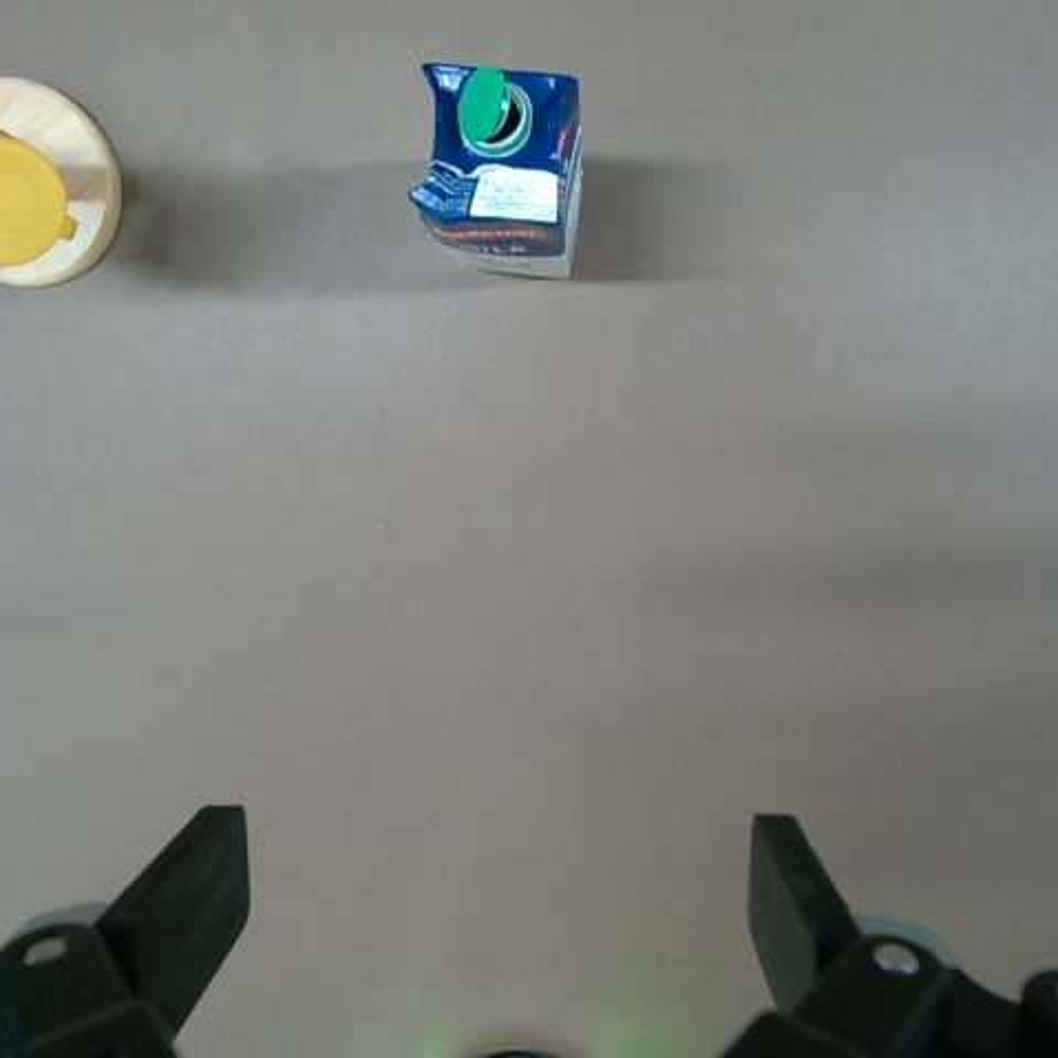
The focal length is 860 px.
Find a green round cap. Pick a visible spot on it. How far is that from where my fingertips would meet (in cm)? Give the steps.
Where the fingertips would meet: at (501, 861), depth ≈ 16.4 cm
Green round cap: at (487, 87), depth ≈ 37.0 cm
Ahead = object depth - fingertip depth = 37.0 - 16.4 = 20.6 cm
Right of the fingertips ≈ -1.9 cm
Down from the fingertips ≈ -25.8 cm
Total distance = √(ahead² + right² + down²) = √(20.6² + (-1.9)² + (-25.8)²) = 33.1 cm
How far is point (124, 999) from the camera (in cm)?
9.2
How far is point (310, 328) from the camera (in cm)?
59.1
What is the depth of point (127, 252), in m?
0.583
